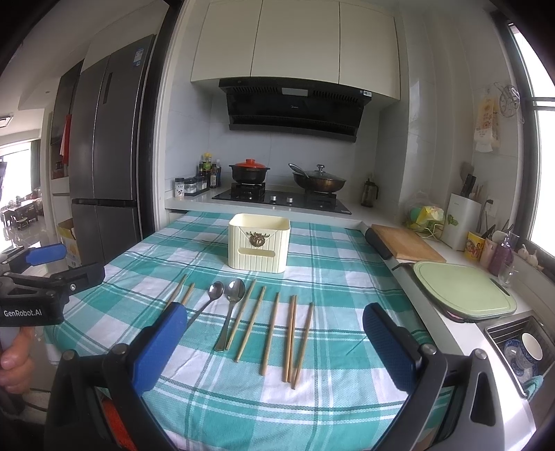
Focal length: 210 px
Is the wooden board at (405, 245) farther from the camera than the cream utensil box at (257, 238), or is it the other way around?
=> wooden board
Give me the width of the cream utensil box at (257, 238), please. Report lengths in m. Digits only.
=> 0.156
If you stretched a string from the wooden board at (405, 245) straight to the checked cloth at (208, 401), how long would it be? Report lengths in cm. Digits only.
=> 72.5
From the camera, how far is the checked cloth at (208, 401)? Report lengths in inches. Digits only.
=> 8.7
